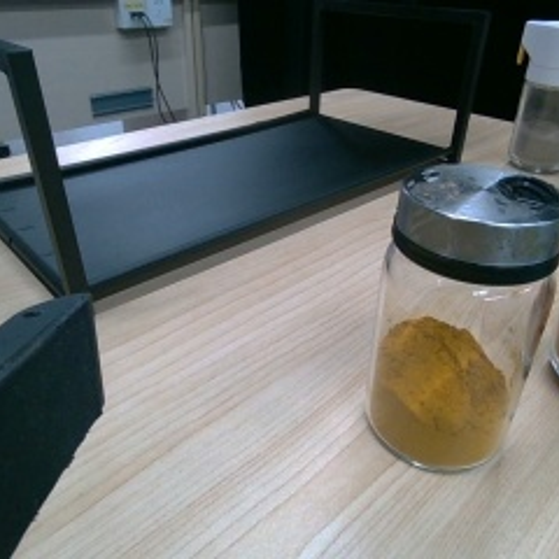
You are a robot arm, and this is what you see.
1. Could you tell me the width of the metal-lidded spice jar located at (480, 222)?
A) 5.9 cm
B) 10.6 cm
A
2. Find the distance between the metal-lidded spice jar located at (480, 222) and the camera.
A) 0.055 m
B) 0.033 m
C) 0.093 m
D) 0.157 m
D
